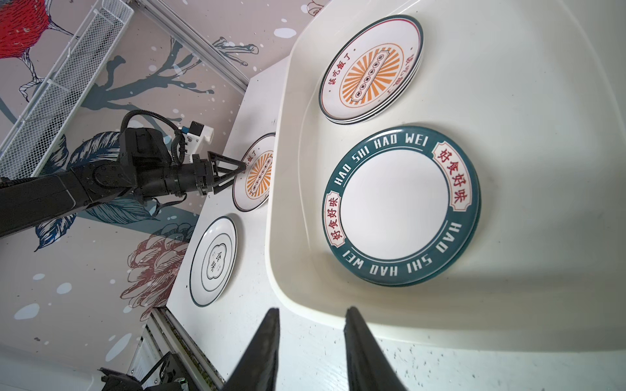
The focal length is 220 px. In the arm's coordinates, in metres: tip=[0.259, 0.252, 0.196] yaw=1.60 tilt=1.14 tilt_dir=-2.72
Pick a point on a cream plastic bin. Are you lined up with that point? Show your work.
Cream plastic bin: at (518, 86)
Spot straight below the gripper: (393, 321)
Gap right in the picture: about 0.144 m
Gap up in the picture: about 0.201 m
Picture right, in the arm's axes = (cos(yaw), sin(yaw)) = (cos(1.60), sin(1.60)) = (-0.029, 1.000)
Picture up, in the arm's axes = (-sin(yaw), cos(yaw)) = (-1.000, -0.029)
Move = gap right * picture right + gap up * picture up = 0.144 * (-0.029, 1.000) + 0.201 * (-1.000, -0.029) = (-0.205, 0.138) m
Target = tip + move = (0.259, 0.252) + (-0.205, 0.138) = (0.054, 0.390) m
Distance to move = sqrt((-0.205)^2 + 0.138^2) = 0.247 m
Lined up (within 0.02 m)? 0.247 >= 0.02, so no
